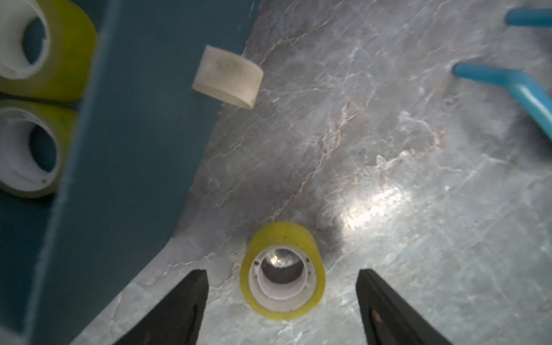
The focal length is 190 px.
Query: Would a 5 cm advance of the TCP along its approach vector fall short of the tape roll at pixel (x=52, y=79)?
Result: Nope.
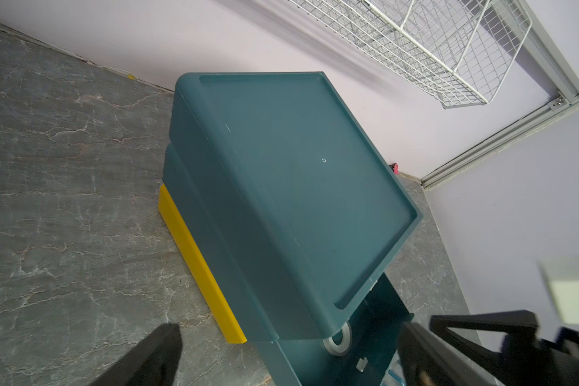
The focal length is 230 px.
Query: Would a 30 cm advance of the TCP along its approach vector fall short of the yellow strip at pixel (x=191, y=254)?
Result: Nope.
